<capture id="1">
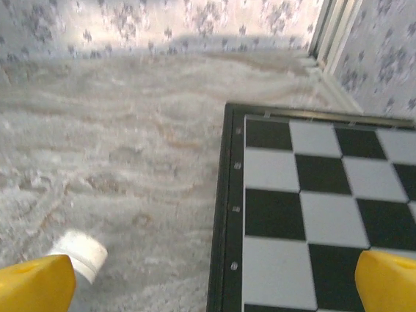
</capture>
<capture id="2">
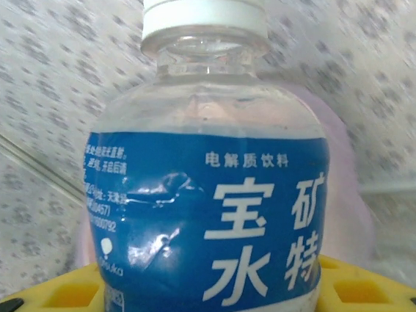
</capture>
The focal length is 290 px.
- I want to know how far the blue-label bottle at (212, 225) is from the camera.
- 5.4 cm
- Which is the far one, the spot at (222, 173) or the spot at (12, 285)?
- the spot at (12, 285)
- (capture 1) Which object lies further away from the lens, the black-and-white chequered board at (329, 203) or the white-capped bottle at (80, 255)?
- the black-and-white chequered board
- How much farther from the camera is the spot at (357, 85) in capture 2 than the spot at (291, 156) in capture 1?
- 14.2 cm
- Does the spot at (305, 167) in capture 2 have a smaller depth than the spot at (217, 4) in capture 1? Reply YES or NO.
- YES
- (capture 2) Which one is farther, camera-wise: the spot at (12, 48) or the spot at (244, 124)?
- the spot at (12, 48)
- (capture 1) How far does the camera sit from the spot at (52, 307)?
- 8.3 cm
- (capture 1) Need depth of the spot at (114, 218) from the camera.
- 23.2 cm
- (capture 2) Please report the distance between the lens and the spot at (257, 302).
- 5.7 cm
